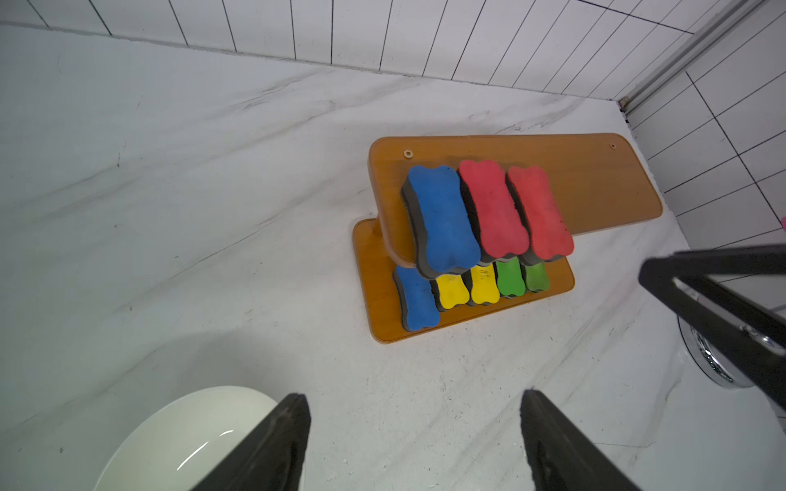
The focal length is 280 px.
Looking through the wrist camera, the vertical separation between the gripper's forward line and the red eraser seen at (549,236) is 7 millimeters up.
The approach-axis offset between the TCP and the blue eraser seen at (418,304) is 171 millimeters.
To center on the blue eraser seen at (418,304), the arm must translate right.
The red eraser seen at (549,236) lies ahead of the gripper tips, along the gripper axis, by 114 millimeters.
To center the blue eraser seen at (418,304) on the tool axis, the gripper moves 13 millimeters right and 93 millimeters down.
